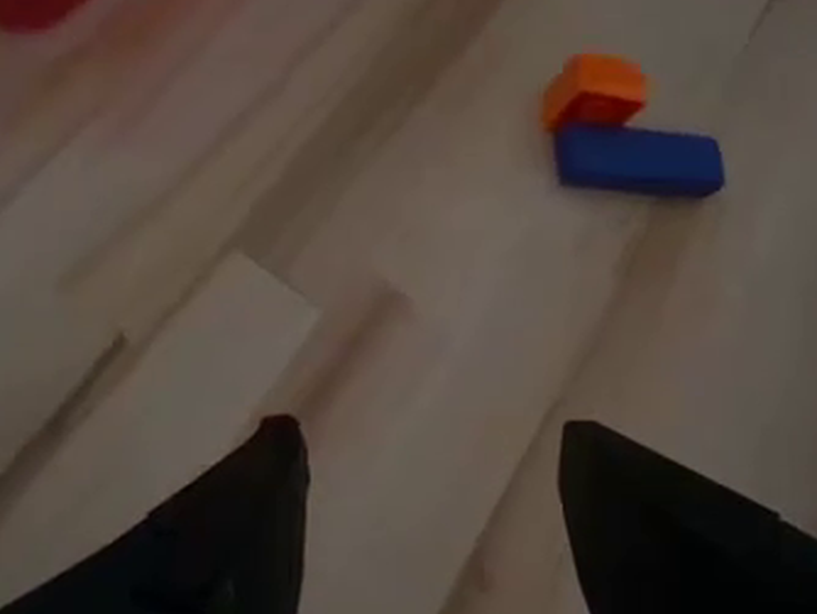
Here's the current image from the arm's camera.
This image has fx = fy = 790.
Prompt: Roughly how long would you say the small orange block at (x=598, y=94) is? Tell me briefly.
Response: Roughly 41 mm at its longest.

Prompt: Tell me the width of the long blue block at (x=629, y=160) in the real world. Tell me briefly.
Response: 27 mm

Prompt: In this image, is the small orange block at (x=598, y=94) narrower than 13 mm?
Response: No.

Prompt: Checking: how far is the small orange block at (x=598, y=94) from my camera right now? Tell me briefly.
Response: 325 mm or so.

